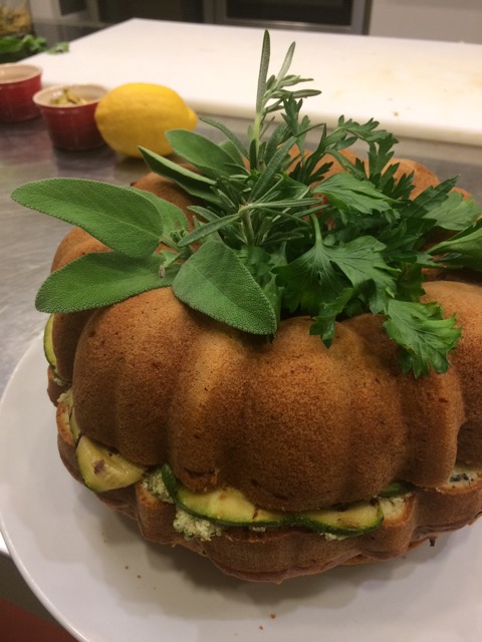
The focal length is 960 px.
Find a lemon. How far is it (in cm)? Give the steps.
Pixel: (142, 117)
Endpoints: (95, 121), (194, 113)
Size in the image = √((194 - 95)² + (121 - 113)²) = 99 px
Actual size ≈ 8.2 cm
Depth = focal length · actual size / size in the image = 960 · 8.2 / 99 = 79.5 cm
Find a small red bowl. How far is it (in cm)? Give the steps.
Pixel: (71, 116)
Endpoints: (56, 85), (88, 148)
Size in the image = √((88 - 56)² + (148 - 85)²) = 71 px
Actual size ≈ 6.4 cm
Depth = focal length · actual size / size in the image = 960 · 6.4 / 71 = 86.5 cm
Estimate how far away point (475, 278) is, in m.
0.481
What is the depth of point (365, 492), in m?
0.447
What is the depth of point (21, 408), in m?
0.547
